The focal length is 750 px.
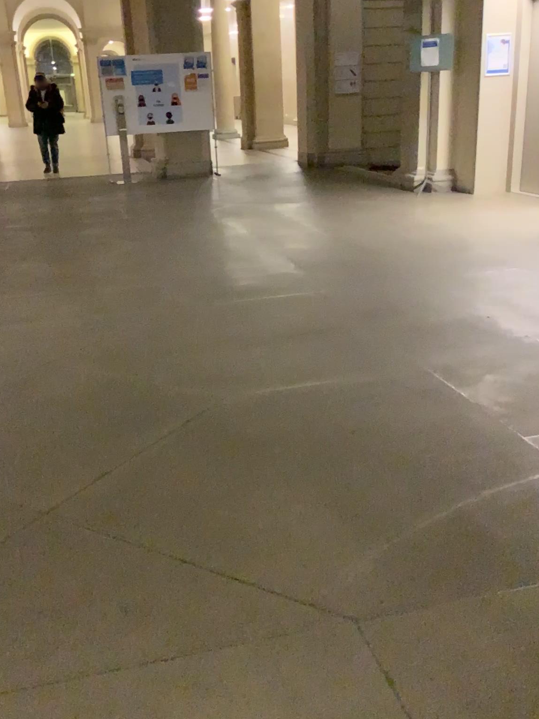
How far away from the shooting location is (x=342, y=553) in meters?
2.28

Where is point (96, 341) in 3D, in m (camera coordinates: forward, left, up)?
(4.30, 1.01, 0.10)

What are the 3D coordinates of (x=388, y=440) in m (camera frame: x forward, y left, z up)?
(2.99, -0.47, -0.32)

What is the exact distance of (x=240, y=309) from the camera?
480 centimetres

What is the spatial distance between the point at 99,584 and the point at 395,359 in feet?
7.02

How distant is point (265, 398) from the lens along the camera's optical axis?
3.45 meters

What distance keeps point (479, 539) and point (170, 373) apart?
193 centimetres

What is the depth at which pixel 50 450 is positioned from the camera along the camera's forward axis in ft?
9.86

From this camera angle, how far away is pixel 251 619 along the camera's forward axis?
2.01 m

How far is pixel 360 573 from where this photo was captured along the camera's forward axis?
7.15 feet

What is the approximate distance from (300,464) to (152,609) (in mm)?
931

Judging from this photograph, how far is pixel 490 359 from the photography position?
3783mm

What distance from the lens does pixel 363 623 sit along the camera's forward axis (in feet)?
6.51

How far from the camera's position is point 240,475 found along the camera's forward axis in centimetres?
277

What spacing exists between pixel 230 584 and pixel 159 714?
19.5 inches

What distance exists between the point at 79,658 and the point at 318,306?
3222mm

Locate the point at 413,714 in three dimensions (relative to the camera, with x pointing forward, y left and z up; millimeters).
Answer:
(1693, -322, -799)
